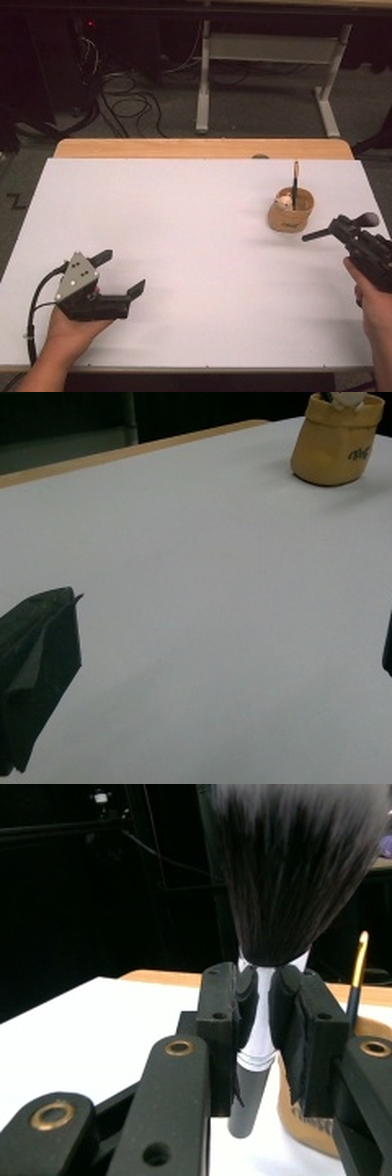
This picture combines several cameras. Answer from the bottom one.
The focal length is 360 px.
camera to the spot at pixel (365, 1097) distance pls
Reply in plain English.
From the viewpoint of this photo, the spot at pixel (365, 1097) is 60 millimeters away.

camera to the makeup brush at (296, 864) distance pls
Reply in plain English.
From the viewpoint of this photo, the makeup brush at (296, 864) is 67 millimeters away.

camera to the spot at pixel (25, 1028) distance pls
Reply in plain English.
From the viewpoint of this photo, the spot at pixel (25, 1028) is 587 millimeters away.

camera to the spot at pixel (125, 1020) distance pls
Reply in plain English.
From the viewpoint of this photo, the spot at pixel (125, 1020) is 534 millimeters away.

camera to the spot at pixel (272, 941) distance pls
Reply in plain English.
From the viewpoint of this photo, the spot at pixel (272, 941) is 80 millimeters away.

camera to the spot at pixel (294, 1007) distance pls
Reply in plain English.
From the viewpoint of this photo, the spot at pixel (294, 1007) is 87 millimeters away.

